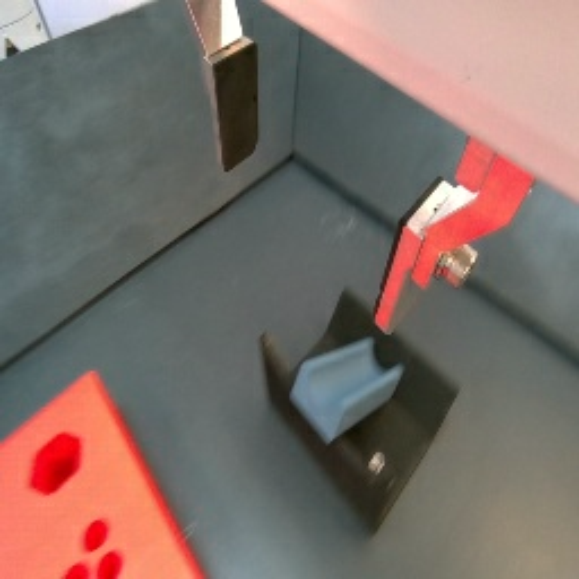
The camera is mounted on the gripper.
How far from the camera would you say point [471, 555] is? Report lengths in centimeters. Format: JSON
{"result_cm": 25}
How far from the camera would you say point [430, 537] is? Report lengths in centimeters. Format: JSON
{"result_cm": 26}
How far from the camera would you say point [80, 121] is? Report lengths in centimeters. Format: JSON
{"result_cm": 39}
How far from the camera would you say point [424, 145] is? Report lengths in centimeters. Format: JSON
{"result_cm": 41}
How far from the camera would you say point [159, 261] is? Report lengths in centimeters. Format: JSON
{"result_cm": 43}
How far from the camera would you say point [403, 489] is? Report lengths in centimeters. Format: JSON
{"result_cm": 28}
